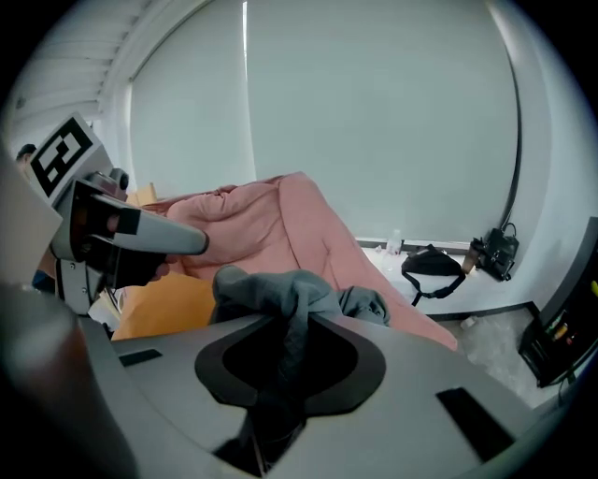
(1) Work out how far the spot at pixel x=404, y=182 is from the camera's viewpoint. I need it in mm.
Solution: roughly 567 millimetres
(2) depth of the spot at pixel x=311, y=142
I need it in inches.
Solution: roughly 23.2 inches
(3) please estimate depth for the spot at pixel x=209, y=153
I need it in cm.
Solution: roughly 71.1 centimetres
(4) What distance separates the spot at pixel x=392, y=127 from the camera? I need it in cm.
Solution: roughly 46.2 centimetres
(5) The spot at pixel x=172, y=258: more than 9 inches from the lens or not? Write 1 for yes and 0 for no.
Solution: 0
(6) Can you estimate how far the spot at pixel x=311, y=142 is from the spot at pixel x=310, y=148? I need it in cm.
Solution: roughly 2.7 centimetres
